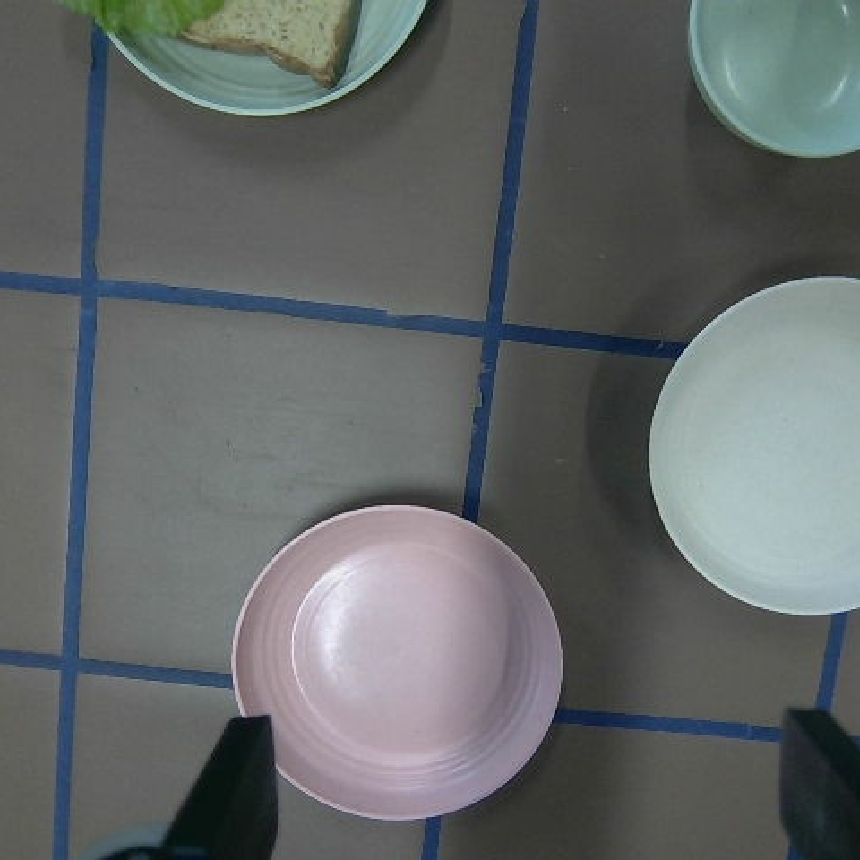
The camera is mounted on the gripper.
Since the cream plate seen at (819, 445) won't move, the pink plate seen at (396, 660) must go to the right in the image to meet it.
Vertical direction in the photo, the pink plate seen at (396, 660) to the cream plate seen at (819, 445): up.
